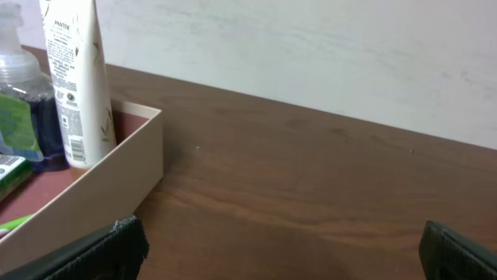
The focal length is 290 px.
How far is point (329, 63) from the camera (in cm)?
56.9
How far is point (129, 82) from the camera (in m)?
0.563
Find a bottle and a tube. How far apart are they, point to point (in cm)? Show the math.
Bottle: at (30, 139), depth ≈ 29.7 cm
Tube: at (75, 57), depth ≈ 24.6 cm
Offset in the image plane ≈ 11.0 cm
Depth offset = 29.7 − 24.6 = 5.1 cm
Distance = √(offset in the image plane² + depth offset²) = √(11.0² + 5.1²) = 12.1 cm
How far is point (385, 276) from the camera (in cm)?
29.3
